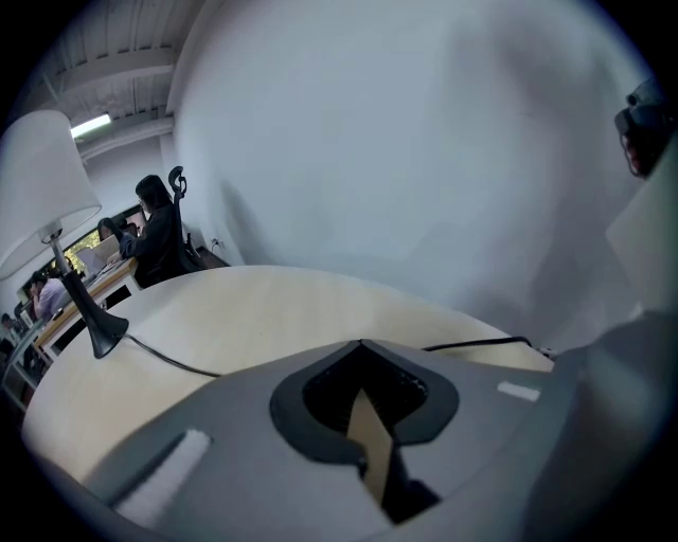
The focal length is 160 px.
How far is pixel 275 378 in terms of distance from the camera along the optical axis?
0.064 m

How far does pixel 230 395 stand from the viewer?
4.8cm

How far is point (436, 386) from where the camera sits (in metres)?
0.052

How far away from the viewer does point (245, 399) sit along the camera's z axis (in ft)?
0.156

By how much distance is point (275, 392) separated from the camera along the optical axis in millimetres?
55

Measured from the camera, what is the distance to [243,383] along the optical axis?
57mm

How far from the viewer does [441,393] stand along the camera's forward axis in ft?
0.157
